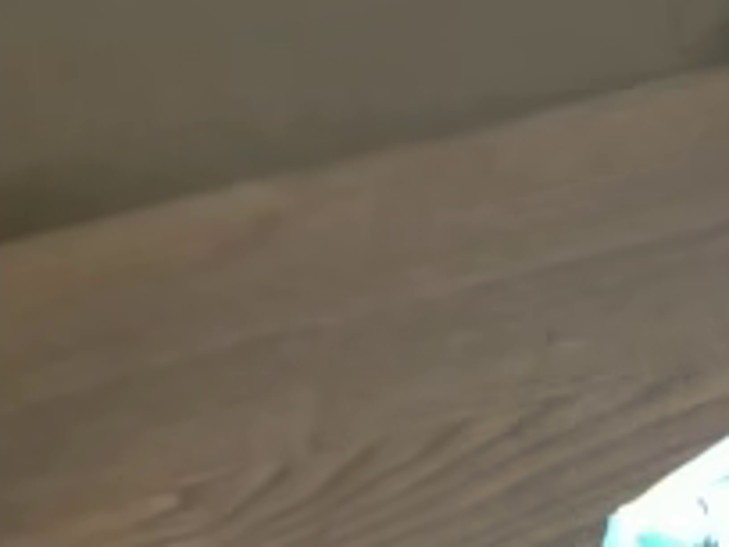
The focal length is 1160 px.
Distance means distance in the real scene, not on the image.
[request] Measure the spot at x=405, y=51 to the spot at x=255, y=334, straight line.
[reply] Approximately 202 millimetres.
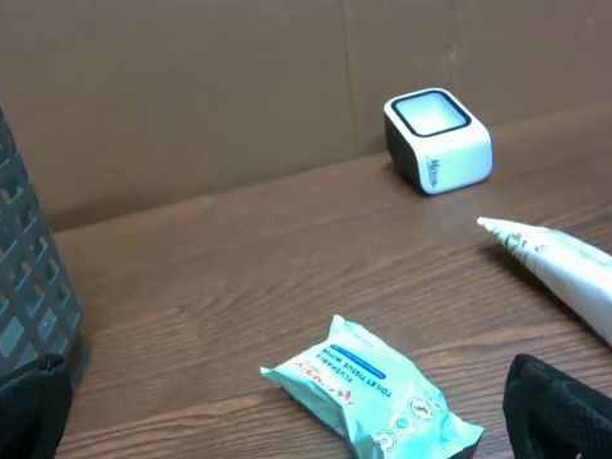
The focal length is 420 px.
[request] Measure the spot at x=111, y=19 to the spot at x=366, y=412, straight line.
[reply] Approximately 534 millimetres.
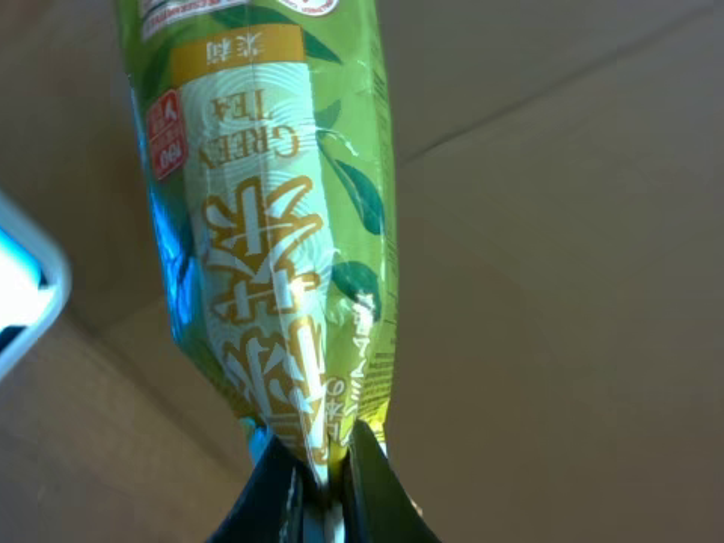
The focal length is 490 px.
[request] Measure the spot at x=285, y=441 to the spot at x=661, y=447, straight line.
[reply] Approximately 337 millimetres.
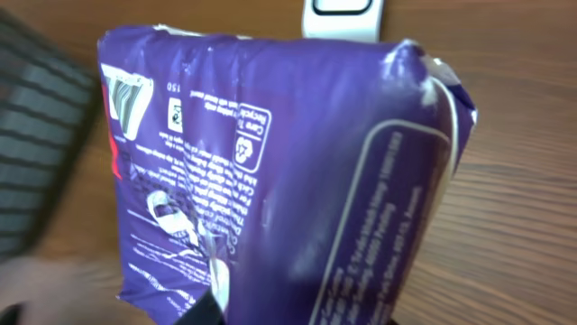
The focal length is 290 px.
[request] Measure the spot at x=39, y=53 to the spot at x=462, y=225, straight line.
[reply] Approximately 582 millimetres.
